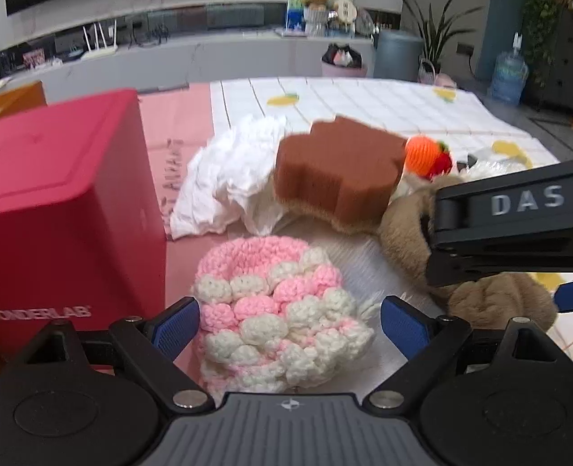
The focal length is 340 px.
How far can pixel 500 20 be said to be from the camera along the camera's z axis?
5.847 feet

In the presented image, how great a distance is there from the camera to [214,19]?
1.550m

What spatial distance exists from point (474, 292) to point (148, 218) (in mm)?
191

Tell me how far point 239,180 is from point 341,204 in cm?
8.1

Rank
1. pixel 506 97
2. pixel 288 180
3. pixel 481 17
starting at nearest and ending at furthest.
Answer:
1. pixel 288 180
2. pixel 481 17
3. pixel 506 97

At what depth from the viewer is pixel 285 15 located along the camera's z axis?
1627mm

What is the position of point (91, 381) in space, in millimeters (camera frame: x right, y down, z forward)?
(-44, 34, 61)

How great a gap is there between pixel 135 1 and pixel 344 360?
1944 mm

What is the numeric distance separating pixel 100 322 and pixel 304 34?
1816 millimetres

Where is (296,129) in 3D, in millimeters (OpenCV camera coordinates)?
(12, -125, 393)

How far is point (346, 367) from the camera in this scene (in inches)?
6.71

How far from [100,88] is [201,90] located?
130.4 cm

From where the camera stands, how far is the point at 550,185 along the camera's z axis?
66 millimetres

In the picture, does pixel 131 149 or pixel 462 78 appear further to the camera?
pixel 462 78

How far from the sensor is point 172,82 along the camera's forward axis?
1.492 m

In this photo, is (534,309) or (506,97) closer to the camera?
(534,309)

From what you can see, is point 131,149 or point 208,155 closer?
point 131,149

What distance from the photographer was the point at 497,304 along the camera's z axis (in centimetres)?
14.7

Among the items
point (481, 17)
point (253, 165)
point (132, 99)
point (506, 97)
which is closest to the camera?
point (132, 99)

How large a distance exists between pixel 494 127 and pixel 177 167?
1.616 ft

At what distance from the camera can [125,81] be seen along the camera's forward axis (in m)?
1.417

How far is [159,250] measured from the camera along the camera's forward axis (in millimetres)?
213

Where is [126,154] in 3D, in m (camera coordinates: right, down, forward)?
(-0.077, -0.037, 0.147)
